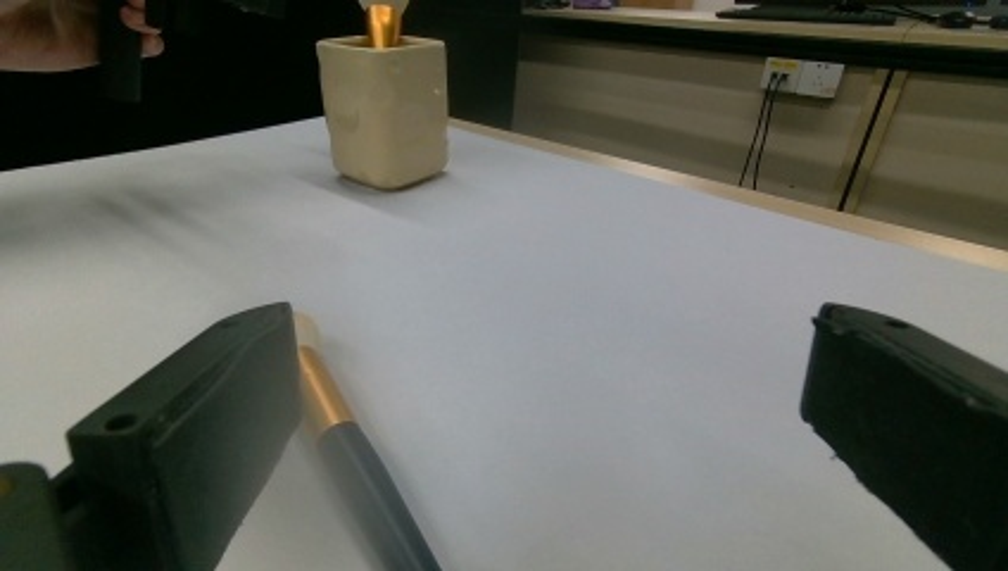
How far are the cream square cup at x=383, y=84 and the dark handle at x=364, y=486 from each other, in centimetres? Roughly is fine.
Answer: approximately 30 cm
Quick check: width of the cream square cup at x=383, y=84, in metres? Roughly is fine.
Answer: approximately 0.09 m
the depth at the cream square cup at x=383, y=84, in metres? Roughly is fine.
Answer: approximately 0.38 m
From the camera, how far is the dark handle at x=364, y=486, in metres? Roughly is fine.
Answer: approximately 0.17 m
